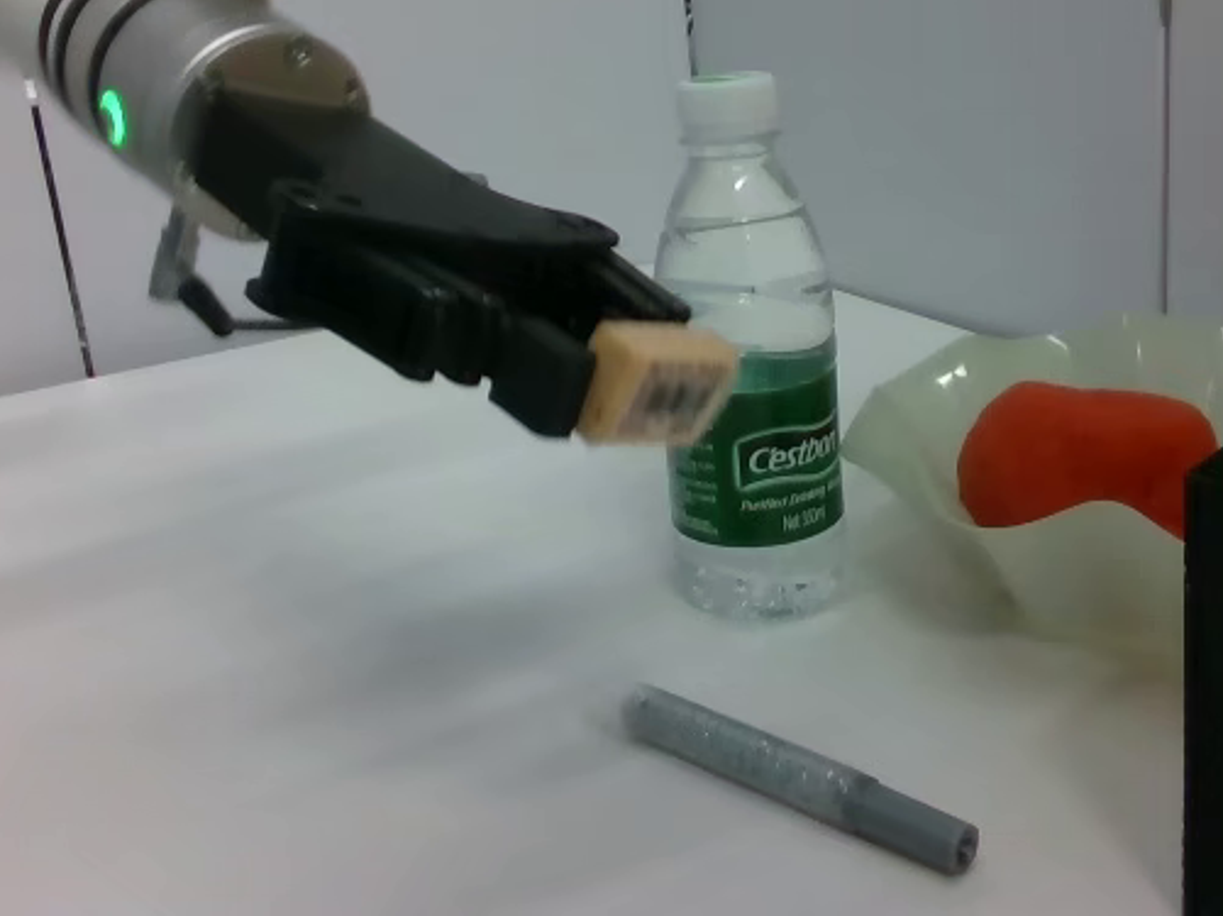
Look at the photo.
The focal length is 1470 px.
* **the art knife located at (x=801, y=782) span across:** 1.5 centimetres
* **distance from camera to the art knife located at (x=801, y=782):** 38.3 centimetres
